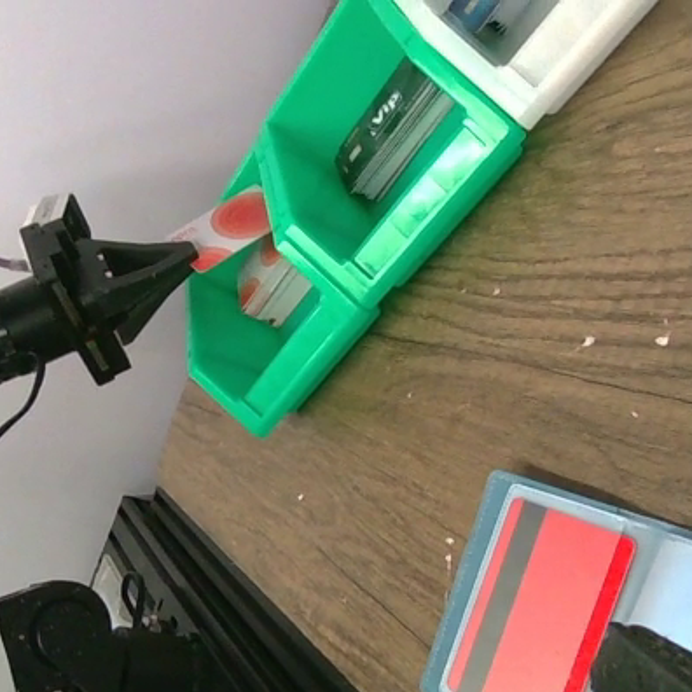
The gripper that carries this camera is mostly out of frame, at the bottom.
Q: If the end effector travels 5.9 cm straight along where it's pointed, does it stop short of the thin red credit card seen at (554,577)? Write 1 for yes and 0 for no.
A: 1
Q: Estimate the left/right move needed to align the gripper with the thin red credit card seen at (554,577).
A: 10.6 cm to the right.
